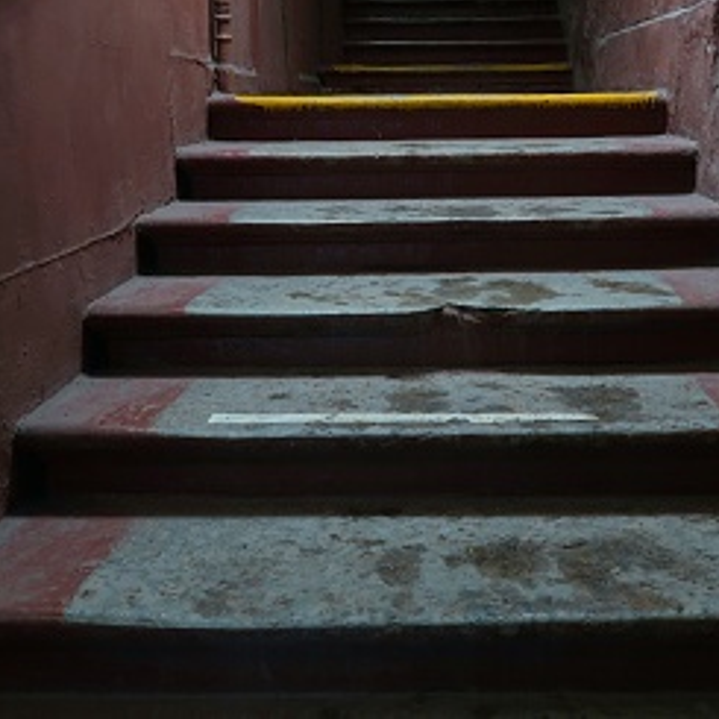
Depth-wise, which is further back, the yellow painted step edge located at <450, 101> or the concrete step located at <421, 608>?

The yellow painted step edge, I'd say.

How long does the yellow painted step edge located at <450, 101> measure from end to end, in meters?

It's 1.258 meters long.

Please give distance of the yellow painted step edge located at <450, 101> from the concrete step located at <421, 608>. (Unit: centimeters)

Looks like 175.8 centimeters.

